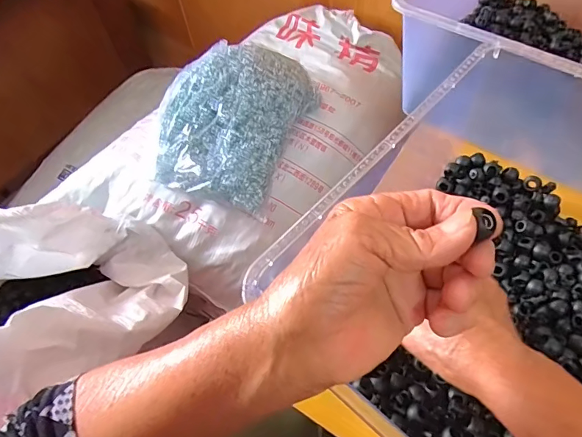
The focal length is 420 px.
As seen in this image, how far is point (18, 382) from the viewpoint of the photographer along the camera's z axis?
0.336 metres

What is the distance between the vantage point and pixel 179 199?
0.541 m

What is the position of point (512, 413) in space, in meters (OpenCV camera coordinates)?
(0.119, 0.105, 0.226)

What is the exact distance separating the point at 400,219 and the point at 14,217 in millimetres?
452

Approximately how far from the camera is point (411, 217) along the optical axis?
8.76 inches

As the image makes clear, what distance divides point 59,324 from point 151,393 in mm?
201

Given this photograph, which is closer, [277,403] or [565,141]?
[277,403]

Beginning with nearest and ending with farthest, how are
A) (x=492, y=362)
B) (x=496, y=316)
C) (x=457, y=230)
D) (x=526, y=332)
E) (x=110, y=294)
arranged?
(x=457, y=230), (x=492, y=362), (x=496, y=316), (x=526, y=332), (x=110, y=294)

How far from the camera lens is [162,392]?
0.716 feet

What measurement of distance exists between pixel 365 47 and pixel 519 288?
49.3 cm

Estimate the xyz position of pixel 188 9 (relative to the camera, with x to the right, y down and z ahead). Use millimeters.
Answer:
(-253, -515, 1039)

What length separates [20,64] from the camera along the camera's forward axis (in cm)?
97.1

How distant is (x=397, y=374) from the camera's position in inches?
13.19

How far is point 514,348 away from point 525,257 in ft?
0.490

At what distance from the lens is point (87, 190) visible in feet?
1.898

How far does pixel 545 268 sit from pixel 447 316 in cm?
22.2

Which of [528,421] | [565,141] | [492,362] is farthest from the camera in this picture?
[565,141]

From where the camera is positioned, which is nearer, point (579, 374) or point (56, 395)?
point (56, 395)

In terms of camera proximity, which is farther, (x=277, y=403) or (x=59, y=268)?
(x=59, y=268)

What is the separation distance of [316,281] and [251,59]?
1.477 ft

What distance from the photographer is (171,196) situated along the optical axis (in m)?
0.542

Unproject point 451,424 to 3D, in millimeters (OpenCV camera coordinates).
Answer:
(119, 152, 310)

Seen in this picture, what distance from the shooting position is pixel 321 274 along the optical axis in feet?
0.607
